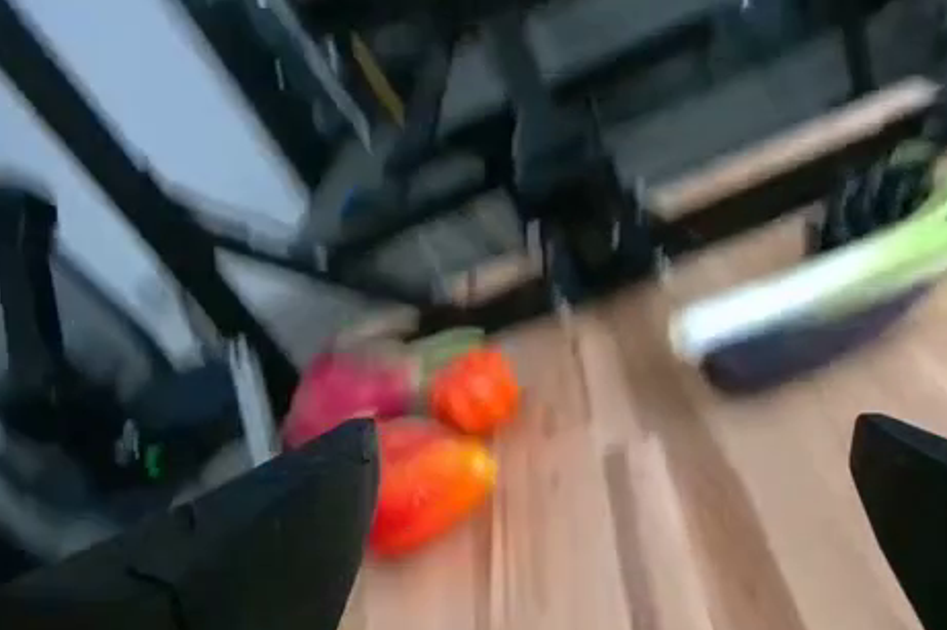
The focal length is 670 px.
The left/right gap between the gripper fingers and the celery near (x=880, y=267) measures 219 millimeters right.
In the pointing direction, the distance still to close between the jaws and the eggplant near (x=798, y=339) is 337 millimeters.
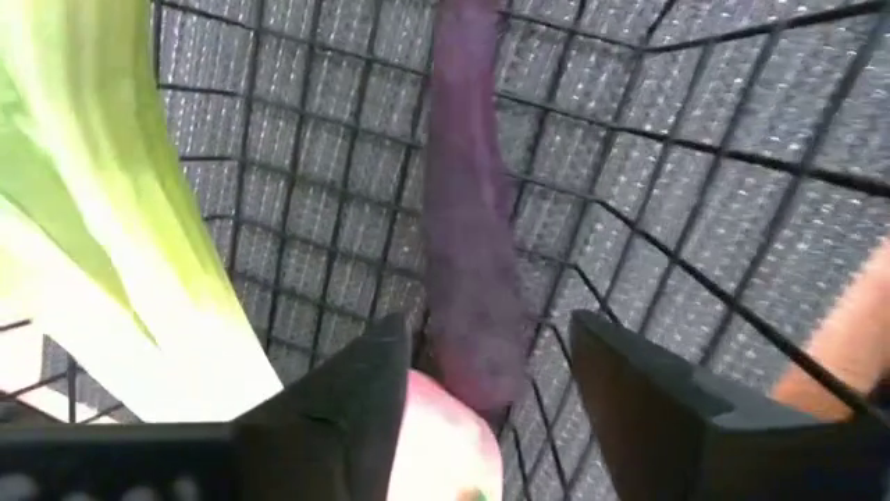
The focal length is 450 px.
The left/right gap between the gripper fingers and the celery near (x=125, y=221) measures 86 millimeters left.
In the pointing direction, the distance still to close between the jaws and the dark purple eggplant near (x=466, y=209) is 91 millimeters.
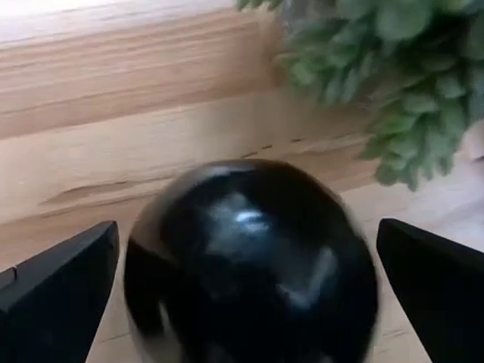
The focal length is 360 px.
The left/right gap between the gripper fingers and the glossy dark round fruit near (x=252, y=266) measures 4 millimeters left.
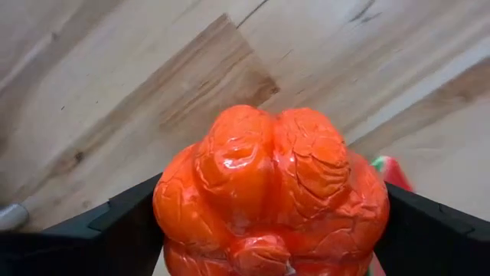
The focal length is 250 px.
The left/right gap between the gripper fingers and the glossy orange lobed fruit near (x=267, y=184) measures 5 millimeters left.
